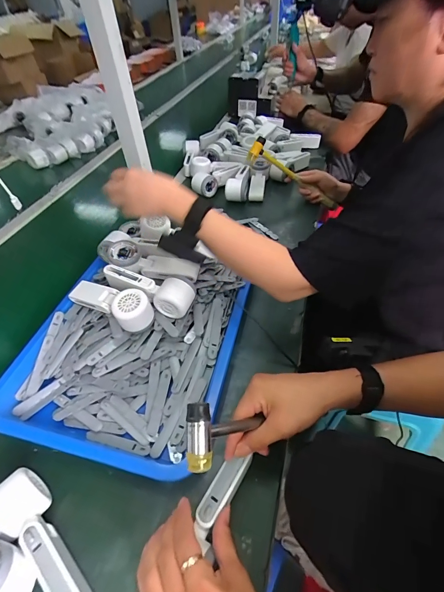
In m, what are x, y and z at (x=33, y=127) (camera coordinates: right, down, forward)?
(-0.843, -0.754, 1.381)

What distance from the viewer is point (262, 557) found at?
34.0 cm

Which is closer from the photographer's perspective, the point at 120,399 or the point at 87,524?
the point at 87,524

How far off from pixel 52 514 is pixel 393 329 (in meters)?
0.600

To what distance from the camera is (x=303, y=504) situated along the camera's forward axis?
13.71 inches

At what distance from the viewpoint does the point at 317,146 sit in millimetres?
1053

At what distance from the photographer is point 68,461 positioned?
41.5cm

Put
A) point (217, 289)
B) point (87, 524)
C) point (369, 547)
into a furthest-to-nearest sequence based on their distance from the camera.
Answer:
1. point (217, 289)
2. point (87, 524)
3. point (369, 547)

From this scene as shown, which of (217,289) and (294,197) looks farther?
(294,197)

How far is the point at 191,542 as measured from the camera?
0.917 feet

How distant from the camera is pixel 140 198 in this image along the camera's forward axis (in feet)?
1.518

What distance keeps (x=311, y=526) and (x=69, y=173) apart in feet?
4.328

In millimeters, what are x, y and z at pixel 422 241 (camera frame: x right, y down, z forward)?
(283, -77, 434)

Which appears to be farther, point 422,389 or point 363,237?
point 363,237

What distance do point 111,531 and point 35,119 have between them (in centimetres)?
166.3

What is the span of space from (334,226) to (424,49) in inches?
11.49

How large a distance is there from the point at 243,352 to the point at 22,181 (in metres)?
1.256

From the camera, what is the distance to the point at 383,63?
472 millimetres

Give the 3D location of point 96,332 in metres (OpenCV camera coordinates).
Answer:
(-0.214, 0.062, 0.525)

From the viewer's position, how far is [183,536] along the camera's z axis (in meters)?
0.288

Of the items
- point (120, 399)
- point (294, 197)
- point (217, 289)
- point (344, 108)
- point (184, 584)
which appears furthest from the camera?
point (344, 108)

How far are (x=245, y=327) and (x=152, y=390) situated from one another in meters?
0.183

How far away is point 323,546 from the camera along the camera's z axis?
327mm
